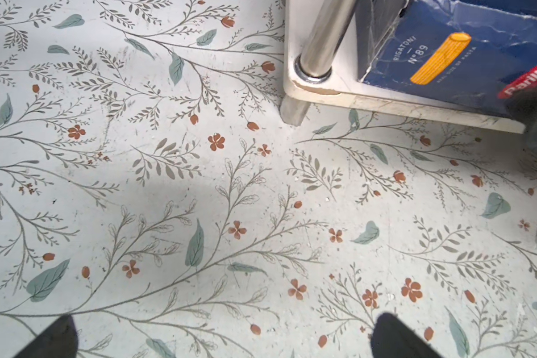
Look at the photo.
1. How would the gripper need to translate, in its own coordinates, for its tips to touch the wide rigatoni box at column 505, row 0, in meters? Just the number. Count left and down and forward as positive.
(-0.176, -0.087, 0.143)
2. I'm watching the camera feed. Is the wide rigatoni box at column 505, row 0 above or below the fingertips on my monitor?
above
